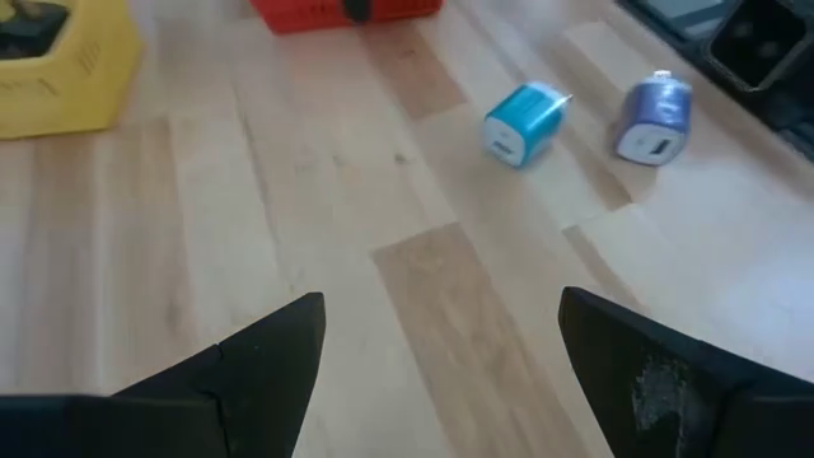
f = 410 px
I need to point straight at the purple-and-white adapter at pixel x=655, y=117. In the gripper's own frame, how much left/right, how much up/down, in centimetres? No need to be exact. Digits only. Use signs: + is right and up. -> (11, 4)
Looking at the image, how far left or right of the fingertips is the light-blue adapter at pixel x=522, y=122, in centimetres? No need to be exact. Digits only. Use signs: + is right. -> 4
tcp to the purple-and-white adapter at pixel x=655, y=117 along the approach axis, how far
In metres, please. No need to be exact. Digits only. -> 0.11
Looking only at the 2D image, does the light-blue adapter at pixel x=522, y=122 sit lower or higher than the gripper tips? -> higher
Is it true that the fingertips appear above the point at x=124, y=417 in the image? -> yes
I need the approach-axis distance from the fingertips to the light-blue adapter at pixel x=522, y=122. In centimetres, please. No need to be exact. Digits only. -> 11
